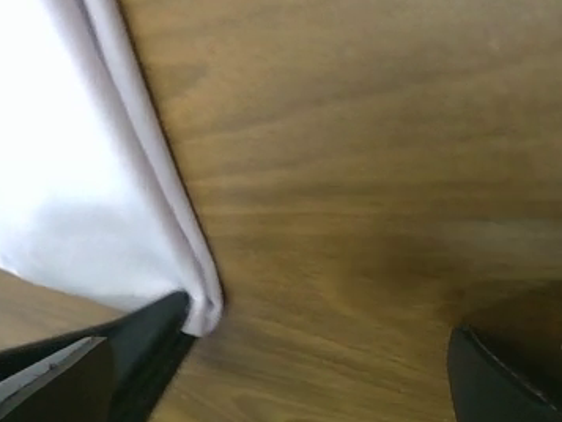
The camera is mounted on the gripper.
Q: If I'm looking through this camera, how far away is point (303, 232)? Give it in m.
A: 0.172 metres
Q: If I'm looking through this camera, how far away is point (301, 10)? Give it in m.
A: 0.138 metres
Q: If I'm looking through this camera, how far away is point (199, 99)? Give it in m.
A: 0.179 metres
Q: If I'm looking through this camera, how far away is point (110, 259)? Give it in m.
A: 0.245 metres
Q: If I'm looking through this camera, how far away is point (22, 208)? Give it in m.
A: 0.274 metres
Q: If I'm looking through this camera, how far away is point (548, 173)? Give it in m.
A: 0.113 metres
